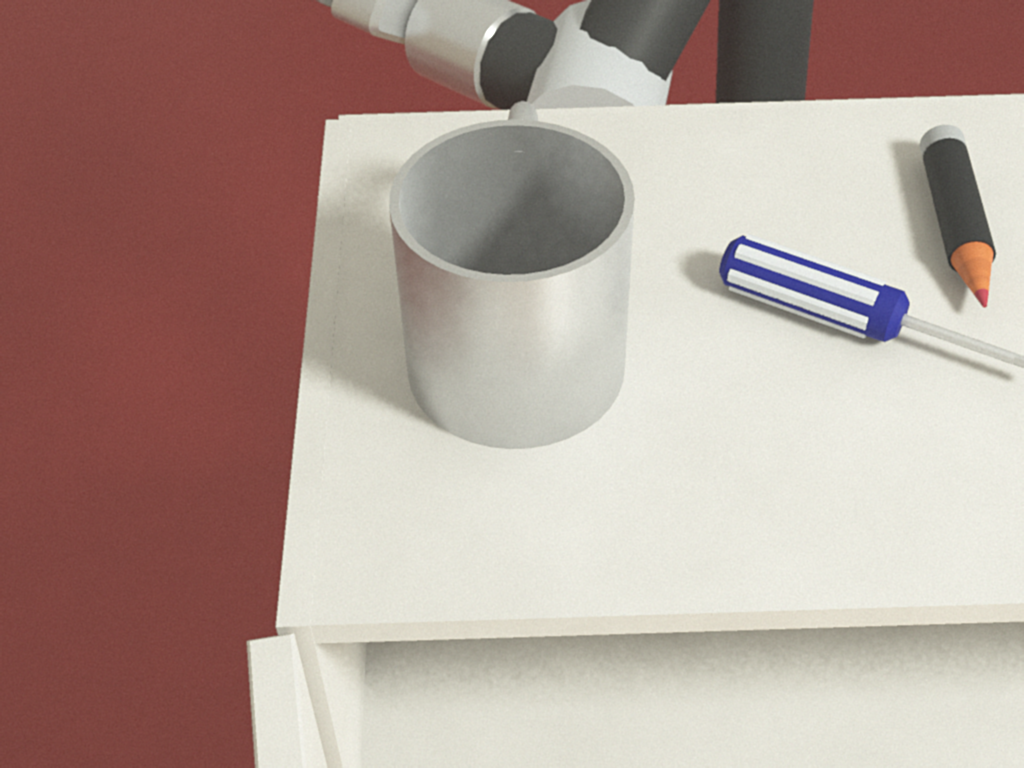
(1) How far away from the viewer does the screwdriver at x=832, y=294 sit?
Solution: 49.5 centimetres
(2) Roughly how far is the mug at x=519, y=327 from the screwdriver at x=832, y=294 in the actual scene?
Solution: 12.6 centimetres
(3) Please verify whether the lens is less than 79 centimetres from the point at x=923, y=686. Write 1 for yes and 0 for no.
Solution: 1
